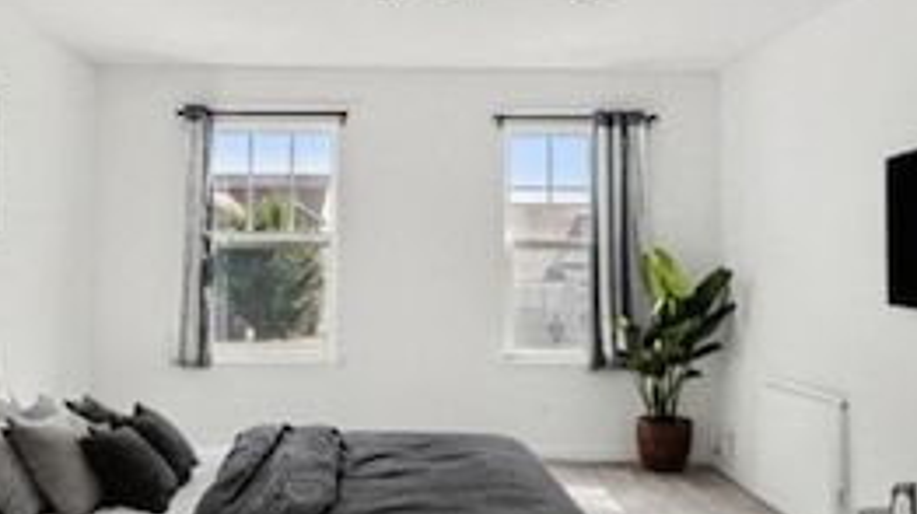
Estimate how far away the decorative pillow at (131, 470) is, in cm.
317.6
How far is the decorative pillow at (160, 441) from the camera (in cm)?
364.8
